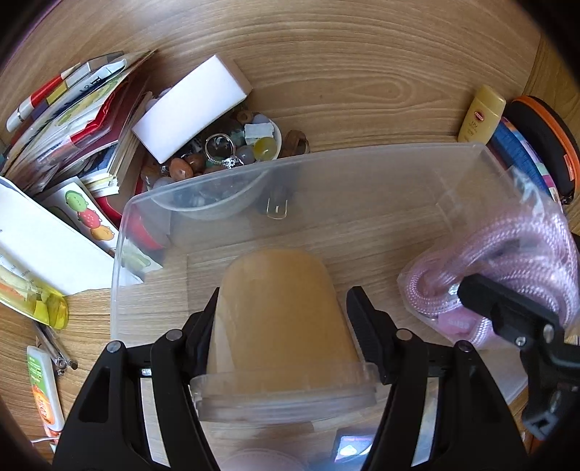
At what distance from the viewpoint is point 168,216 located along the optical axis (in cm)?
12.5

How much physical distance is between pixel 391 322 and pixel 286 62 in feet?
0.652

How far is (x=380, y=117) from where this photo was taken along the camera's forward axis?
209 millimetres

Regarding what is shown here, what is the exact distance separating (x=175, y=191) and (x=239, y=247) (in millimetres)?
72

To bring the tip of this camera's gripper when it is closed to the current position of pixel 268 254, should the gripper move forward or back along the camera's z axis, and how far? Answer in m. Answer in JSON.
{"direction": "back", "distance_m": 0.044}

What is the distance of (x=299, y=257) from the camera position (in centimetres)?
9.0

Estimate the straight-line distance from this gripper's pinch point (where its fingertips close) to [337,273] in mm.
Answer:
43

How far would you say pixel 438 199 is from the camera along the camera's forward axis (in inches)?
6.81

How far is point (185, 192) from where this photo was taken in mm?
113

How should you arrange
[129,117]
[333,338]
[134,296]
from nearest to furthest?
[333,338] → [129,117] → [134,296]

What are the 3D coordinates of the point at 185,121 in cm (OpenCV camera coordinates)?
(-6.2, -6.7, 10.8)

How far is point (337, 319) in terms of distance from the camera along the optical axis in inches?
3.03

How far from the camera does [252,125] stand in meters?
0.147

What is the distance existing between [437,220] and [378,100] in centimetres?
13.6

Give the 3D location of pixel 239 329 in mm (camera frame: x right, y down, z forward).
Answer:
(-16, 29, 63)

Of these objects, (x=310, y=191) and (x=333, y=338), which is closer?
(x=333, y=338)

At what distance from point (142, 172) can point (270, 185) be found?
9.3cm

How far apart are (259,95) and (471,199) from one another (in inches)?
8.21

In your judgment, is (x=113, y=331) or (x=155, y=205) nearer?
(x=113, y=331)

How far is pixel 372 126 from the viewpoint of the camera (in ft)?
0.717

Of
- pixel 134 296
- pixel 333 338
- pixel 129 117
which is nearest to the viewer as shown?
pixel 333 338

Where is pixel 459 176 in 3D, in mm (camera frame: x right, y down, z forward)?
(146, -50, 146)

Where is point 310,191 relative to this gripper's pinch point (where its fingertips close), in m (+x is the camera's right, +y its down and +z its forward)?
(0.013, -0.061, 0.007)

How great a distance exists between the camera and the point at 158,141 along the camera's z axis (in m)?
0.113

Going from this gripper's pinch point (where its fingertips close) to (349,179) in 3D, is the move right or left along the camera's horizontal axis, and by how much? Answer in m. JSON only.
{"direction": "right", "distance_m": 0.036}

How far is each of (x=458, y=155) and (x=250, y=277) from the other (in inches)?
6.45

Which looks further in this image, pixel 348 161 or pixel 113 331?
pixel 348 161
